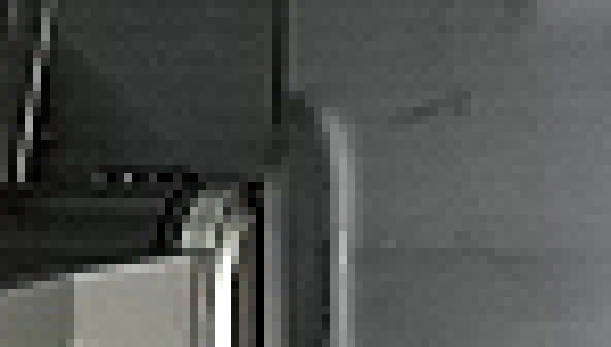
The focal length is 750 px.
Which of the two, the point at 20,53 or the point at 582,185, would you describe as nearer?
the point at 582,185

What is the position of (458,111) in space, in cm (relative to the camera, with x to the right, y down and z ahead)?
(8.1, -3.4, 40.7)

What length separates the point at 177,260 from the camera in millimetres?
307

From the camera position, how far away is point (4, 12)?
18.98 inches

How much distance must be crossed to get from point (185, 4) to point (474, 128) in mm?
185

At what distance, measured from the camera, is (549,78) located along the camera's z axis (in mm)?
398

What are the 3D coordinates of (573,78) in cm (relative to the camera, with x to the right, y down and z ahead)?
(13.9, -5.0, 39.6)

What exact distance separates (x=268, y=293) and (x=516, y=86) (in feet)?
0.560

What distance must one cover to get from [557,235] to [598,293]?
0.033m

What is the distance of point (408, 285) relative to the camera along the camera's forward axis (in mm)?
409

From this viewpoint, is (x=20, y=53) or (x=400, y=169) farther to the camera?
(x=20, y=53)

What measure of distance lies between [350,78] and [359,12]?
3.8 centimetres

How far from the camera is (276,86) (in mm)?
422

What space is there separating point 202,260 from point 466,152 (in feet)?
0.530

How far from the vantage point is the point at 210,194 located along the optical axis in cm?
34.6

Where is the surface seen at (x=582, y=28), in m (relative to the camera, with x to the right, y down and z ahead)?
(0.144, -0.076, 0.395)

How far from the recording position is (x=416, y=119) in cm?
41.0

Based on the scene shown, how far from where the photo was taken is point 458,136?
0.407m

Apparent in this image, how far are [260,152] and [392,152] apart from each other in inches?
2.89

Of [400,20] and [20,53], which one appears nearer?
[400,20]

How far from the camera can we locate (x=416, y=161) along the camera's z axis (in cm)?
41.0
